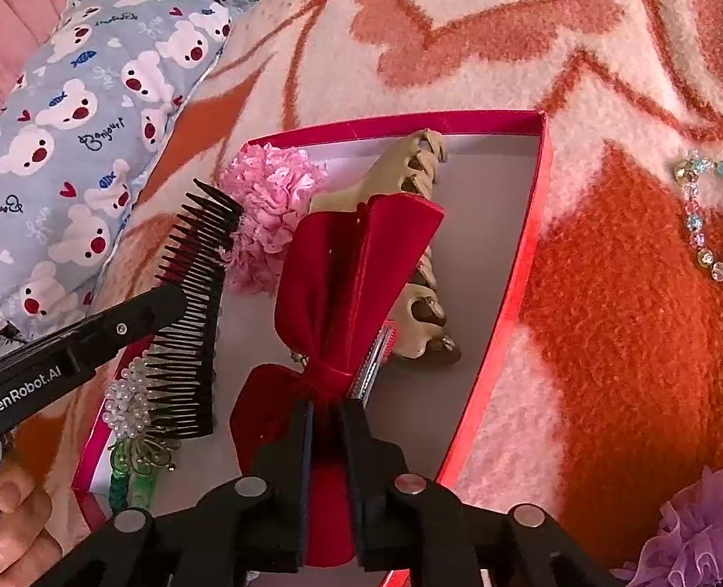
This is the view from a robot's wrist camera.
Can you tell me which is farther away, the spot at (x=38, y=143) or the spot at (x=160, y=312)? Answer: spot at (x=38, y=143)
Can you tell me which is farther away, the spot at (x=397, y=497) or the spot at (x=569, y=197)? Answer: spot at (x=569, y=197)
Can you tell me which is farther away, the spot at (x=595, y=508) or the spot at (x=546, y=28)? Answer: spot at (x=546, y=28)
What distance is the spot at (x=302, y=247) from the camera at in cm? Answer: 14.9
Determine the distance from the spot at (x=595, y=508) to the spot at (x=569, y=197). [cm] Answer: 12.8
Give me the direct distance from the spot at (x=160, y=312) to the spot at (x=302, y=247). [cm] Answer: 7.9
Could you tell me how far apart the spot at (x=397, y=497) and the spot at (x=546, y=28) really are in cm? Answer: 27.5
